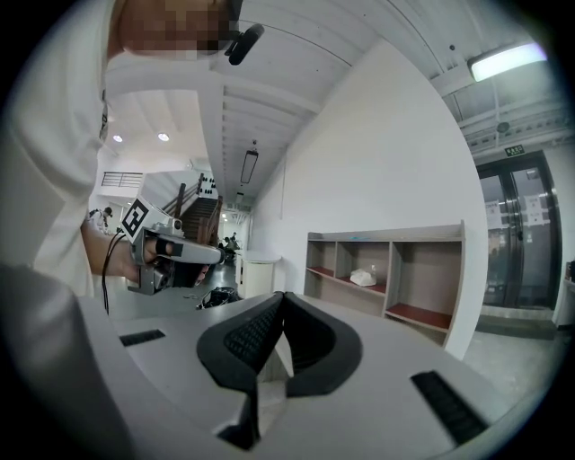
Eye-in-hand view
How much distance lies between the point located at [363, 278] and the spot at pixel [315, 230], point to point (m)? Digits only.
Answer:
0.669
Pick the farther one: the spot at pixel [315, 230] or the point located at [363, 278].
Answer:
spot at pixel [315, 230]
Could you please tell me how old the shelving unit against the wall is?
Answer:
I'm afraid the photo can't show how old the shelving unit is.
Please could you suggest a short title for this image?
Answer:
Gripper View of an Indoor Workspace
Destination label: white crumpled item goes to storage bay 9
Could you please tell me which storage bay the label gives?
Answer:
Storage bay 9
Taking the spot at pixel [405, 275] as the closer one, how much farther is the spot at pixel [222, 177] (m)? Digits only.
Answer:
3.054
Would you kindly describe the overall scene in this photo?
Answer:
This is a wide-angle indoor view with black gripper jaws in the foreground and a low shelving unit against a white wall. On the left, a person in a white top holds a device with a black-and-white square marker on it, with a staircase further back. On the right there are dark-framed glass doors beneath a bright ceiling light.
